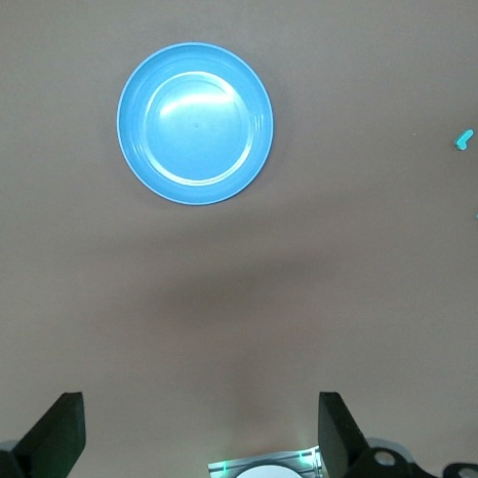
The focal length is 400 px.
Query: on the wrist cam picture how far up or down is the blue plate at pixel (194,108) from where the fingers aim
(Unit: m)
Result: 0.215m up in the wrist view.
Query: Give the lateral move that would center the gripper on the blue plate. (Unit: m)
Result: Roughly 0.034m left for the blue plate.
